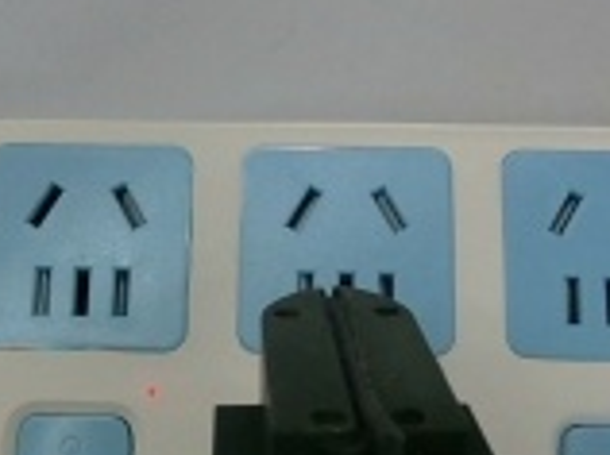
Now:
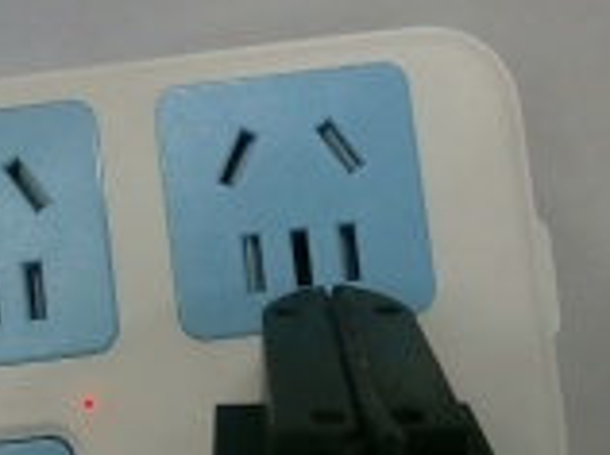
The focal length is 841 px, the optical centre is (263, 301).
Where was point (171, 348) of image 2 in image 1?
[497, 360]
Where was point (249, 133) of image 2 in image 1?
[576, 194]
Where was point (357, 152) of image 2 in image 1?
out of view
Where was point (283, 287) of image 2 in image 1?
[595, 324]
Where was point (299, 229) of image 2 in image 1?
out of view
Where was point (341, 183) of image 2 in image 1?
out of view
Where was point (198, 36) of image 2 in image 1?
[489, 116]
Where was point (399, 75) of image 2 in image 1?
out of view
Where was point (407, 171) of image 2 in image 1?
out of view
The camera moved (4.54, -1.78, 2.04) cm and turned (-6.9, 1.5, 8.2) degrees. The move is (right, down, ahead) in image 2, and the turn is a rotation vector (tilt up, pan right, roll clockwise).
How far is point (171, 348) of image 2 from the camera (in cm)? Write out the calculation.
Match in image 1: (497, 360)
Lens distortion: small
With the camera's turn undone = (497, 360) rotated by (6.9, -1.5, -8.2) degrees = (473, 227)
Parallax in x = 473 - 171 = 302 px
Pixels from centre = 473 - 263 = 210 px
Depth = (focal length * move right - pixels from centre * move ahead) / parallax = (841 * 4.54 - 210 * 2.04) / 302 = (3818.14 - 428.4) / 302 = 3389.74 / 302 = 11.2 cm
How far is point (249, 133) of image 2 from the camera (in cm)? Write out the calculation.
Match in image 1: (576, 194)
Lens distortion: small
With the camera's turn undone = (576, 194) rotated by (6.9, -1.5, -8.2) degrees = (533, 48)
Parallax in x = 533 - 249 = 284 px
Pixels from centre = 533 - 263 = 270 px
Depth = (focal length * move right - pixels from centre * move ahead) / parallax = (841 * 4.54 - 270 * 2.04) / 284 = (3818.14 - 550.8) / 284 = 3267.34 / 284 = 11.5 cm
